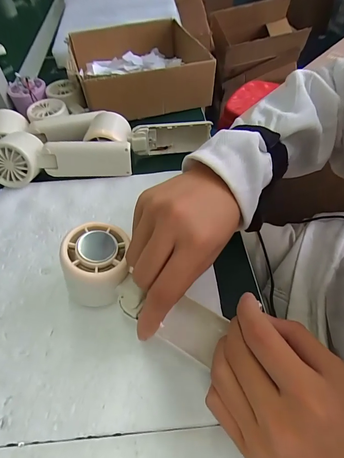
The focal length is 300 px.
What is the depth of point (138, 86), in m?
0.49
